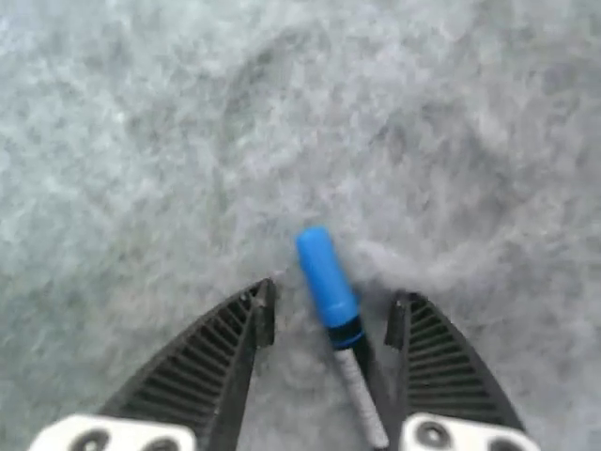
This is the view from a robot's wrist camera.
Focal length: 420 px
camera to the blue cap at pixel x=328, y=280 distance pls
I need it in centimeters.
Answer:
Depth: 12.4 centimeters.
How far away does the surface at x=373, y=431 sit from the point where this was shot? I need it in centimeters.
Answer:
It's roughly 12.8 centimeters from the lens.
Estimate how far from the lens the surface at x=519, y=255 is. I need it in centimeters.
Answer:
The surface at x=519, y=255 sits about 13.0 centimeters away.
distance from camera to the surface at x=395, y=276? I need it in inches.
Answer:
Roughly 5.1 inches.
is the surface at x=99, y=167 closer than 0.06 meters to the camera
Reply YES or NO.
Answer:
NO
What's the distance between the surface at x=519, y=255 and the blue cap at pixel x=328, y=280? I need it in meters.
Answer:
Looks like 0.060 meters.
